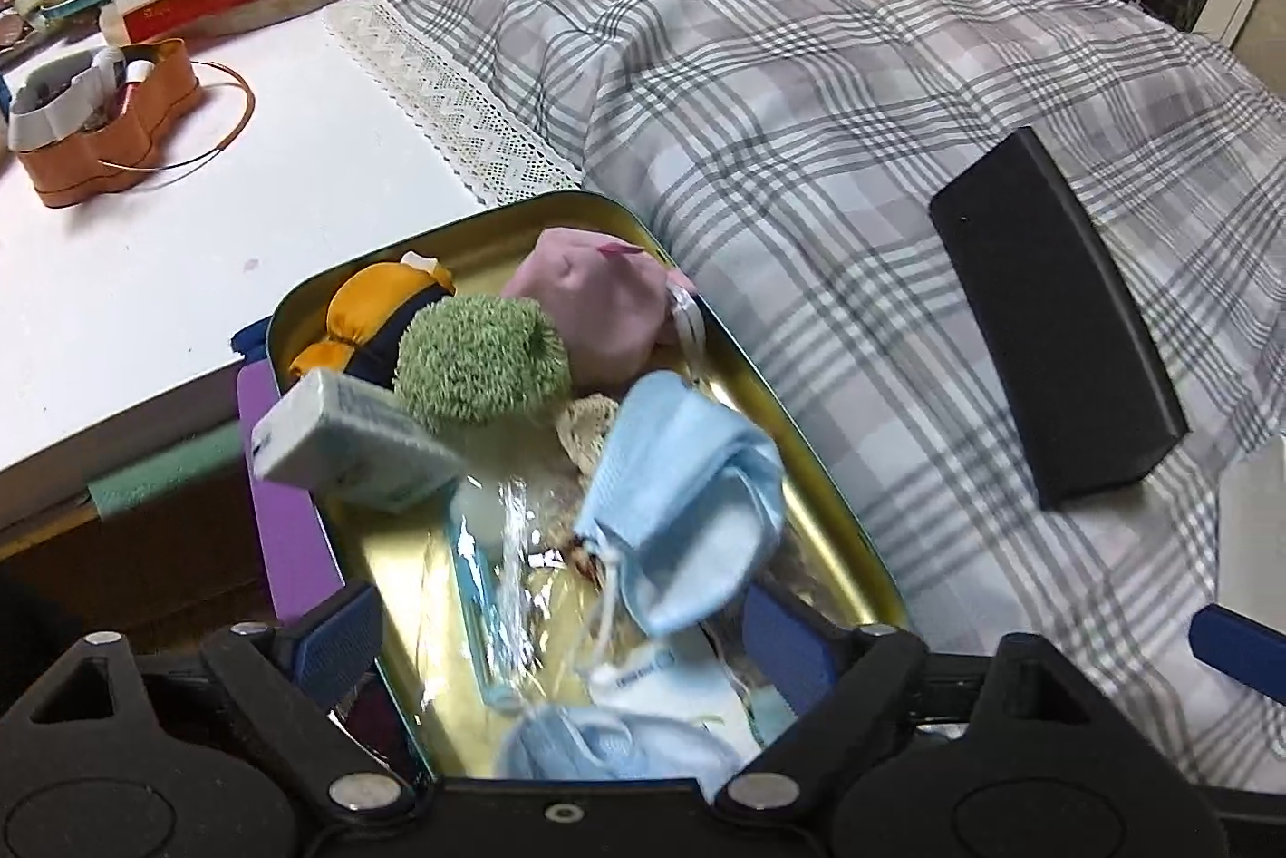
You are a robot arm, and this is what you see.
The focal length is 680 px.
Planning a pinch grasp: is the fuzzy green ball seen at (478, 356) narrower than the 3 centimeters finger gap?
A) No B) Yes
A
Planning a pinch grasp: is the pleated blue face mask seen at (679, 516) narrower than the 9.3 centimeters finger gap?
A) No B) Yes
B
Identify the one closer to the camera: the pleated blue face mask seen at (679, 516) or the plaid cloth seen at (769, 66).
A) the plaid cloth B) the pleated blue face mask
B
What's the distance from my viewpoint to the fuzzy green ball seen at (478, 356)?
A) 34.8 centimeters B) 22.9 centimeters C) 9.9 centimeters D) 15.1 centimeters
B
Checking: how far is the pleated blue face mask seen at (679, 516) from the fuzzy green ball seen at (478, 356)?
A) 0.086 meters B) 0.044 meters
A
